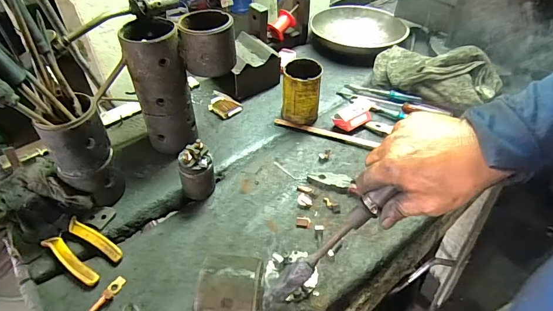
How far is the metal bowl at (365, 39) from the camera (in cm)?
94.7
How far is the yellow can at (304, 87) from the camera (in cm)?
70.0
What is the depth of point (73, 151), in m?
0.506
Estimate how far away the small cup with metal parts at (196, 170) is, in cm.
57.0
